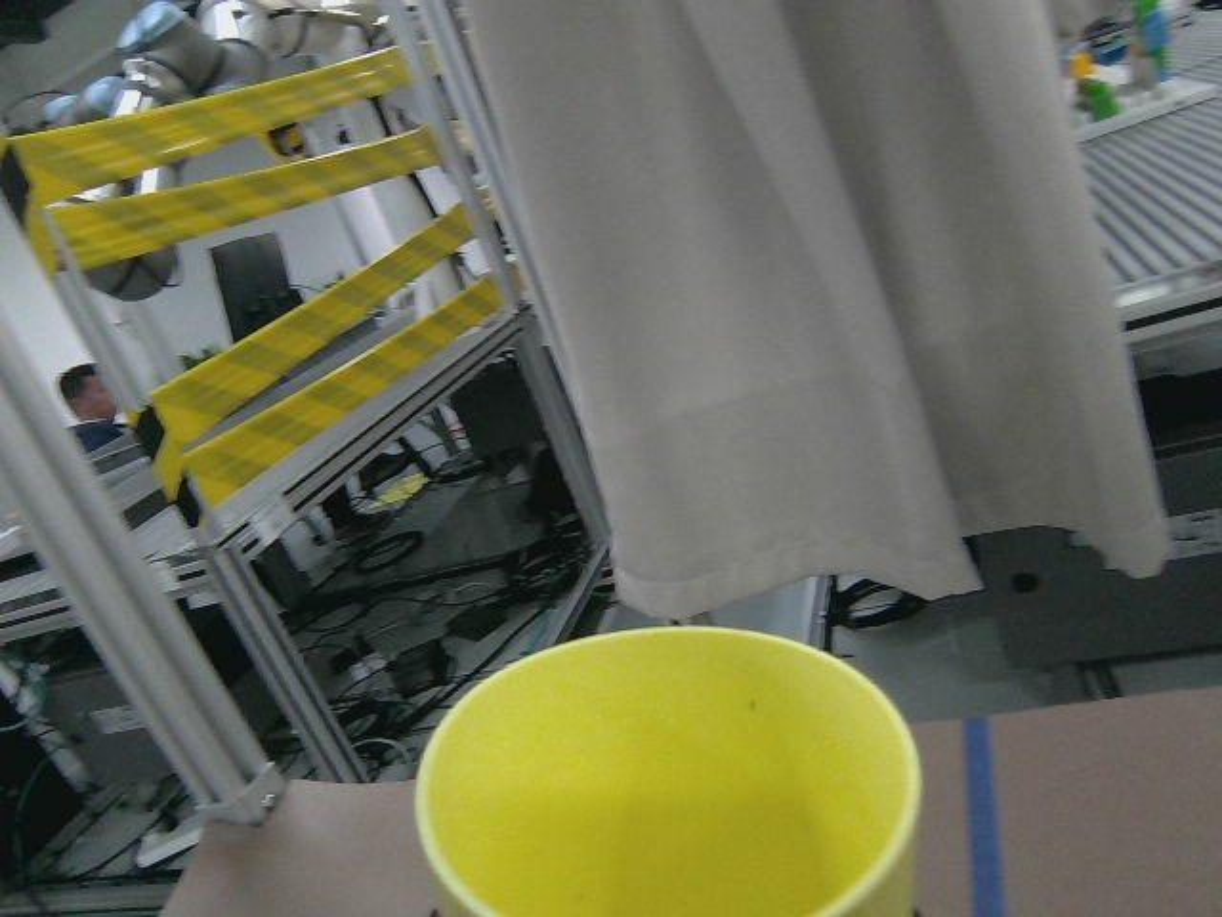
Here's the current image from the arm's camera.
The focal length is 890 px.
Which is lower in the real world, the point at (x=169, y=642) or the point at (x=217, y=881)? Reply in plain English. It's the point at (x=217, y=881).
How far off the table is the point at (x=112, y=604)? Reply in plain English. Its height is 15.6 cm.
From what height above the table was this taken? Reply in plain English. The camera is at 28.5 cm.
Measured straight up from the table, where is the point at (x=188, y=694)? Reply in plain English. It's 9.2 cm up.
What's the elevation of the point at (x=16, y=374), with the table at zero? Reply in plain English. It's 27.2 cm up.
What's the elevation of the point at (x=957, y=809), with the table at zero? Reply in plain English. It's 0.0 cm up.
